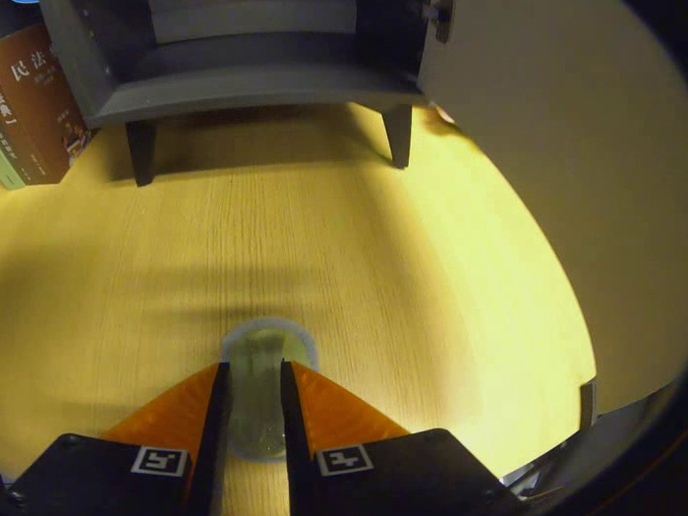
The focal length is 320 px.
The depth of the cabinet at <240, 89> is 11.2in.
Subtracting the depth of pixel <330, 458> from that of pixel <182, 109> gives 7.7in.
The real-world distance between pixel <330, 458> and the cabinet at <240, 89> is approximately 14.0in.
Pixel <45, 359> is at a depth of 7.6in.
Looking at pixel <365, 176> and pixel <359, 408>, what sits nearer the lens is pixel <359, 408>.
